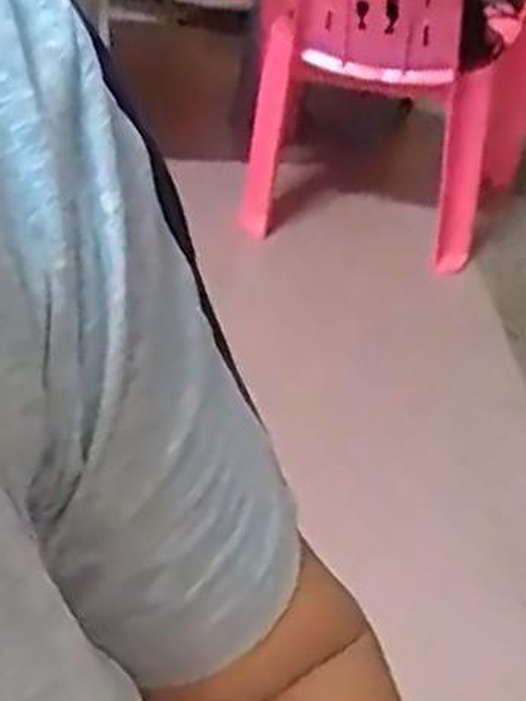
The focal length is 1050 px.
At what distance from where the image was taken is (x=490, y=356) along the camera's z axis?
1.50 meters

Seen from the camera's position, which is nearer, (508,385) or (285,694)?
(285,694)

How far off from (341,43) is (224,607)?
4.143ft

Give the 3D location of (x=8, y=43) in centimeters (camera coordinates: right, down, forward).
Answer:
(-5.2, -6.3, 22.0)

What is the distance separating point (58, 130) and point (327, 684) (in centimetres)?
18.4

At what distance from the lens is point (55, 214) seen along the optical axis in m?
0.22

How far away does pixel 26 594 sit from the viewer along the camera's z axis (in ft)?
0.68

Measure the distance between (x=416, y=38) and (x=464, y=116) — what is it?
0.550ft

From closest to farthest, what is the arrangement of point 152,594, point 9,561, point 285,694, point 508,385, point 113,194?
1. point 9,561
2. point 113,194
3. point 152,594
4. point 285,694
5. point 508,385

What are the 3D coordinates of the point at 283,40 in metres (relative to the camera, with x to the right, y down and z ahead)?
(0.031, -0.451, 1.536)

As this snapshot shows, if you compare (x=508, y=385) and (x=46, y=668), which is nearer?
(x=46, y=668)

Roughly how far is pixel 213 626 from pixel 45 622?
0.289 ft

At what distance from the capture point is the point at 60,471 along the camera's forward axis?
0.24m

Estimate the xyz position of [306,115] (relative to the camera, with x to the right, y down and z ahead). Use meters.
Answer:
(0.082, -0.439, 1.970)

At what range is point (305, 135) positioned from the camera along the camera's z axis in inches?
78.14

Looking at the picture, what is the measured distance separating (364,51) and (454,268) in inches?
14.53

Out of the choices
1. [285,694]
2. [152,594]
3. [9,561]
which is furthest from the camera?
[285,694]

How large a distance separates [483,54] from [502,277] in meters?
0.35

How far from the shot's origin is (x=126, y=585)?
0.27m

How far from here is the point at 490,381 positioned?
4.884ft

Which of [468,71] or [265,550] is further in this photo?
[468,71]

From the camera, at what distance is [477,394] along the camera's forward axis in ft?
4.91

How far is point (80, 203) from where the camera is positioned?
0.23m
